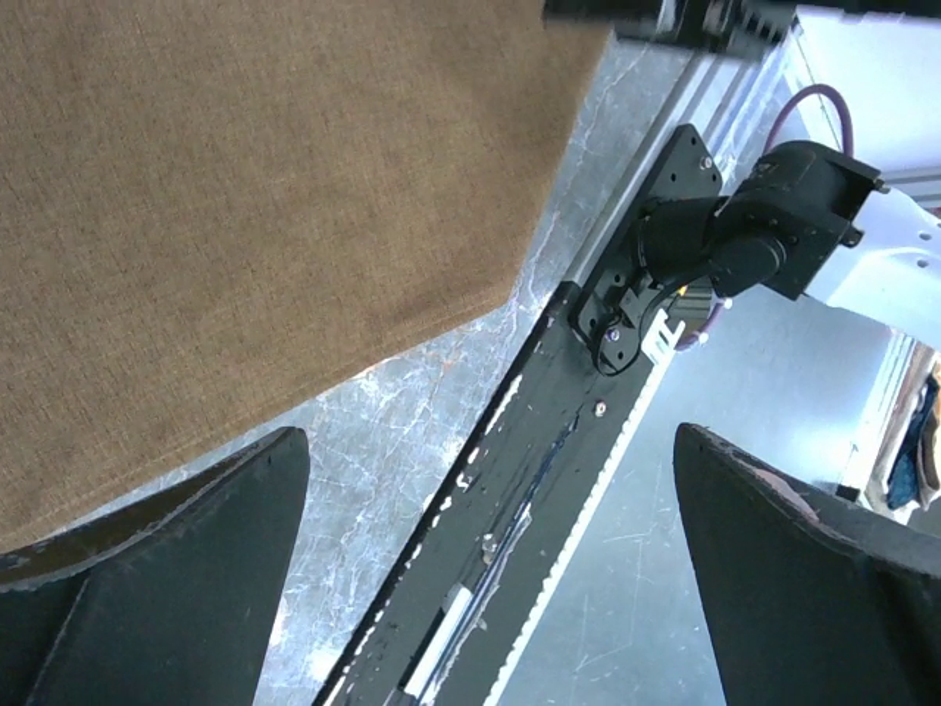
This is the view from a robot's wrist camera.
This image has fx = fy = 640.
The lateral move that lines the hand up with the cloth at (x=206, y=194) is 128 millimeters left.
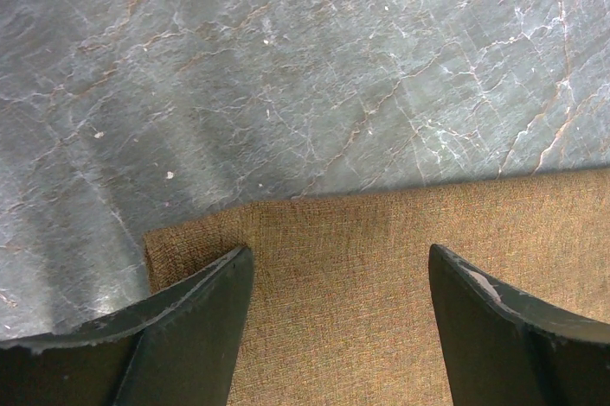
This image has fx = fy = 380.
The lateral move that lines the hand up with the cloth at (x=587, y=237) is 160 millimeters right.
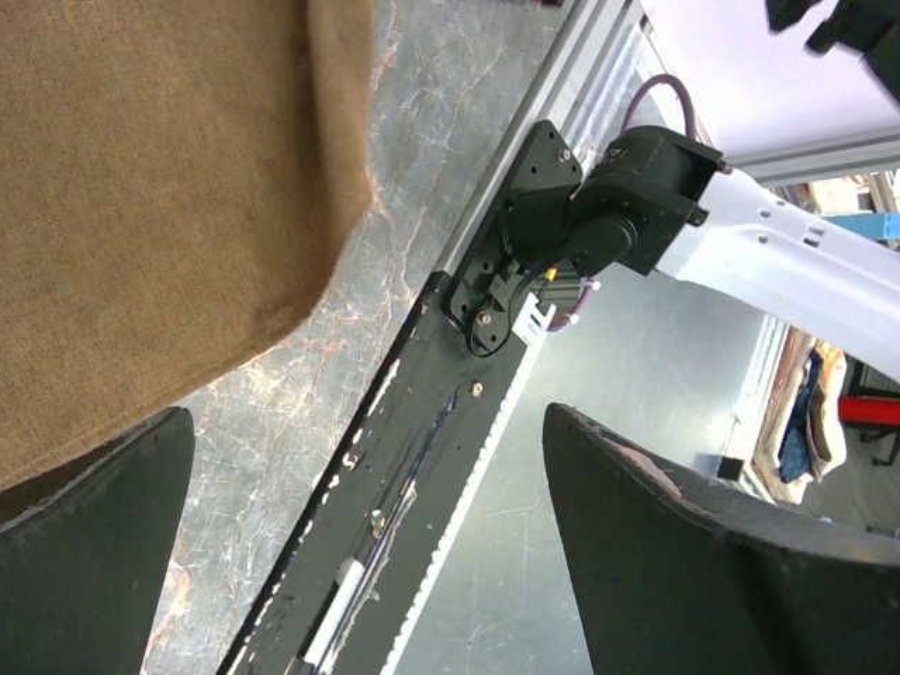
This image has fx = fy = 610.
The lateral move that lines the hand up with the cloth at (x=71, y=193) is 146 millimeters left.
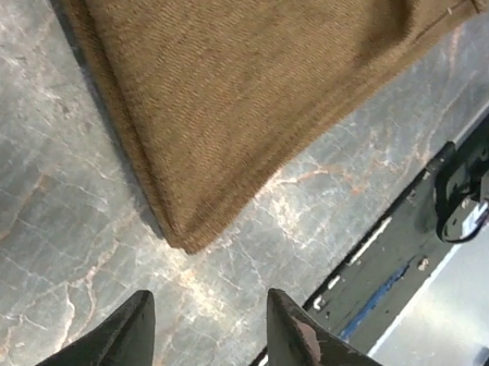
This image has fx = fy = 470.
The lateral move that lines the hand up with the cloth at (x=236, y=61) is 11 millimeters right.
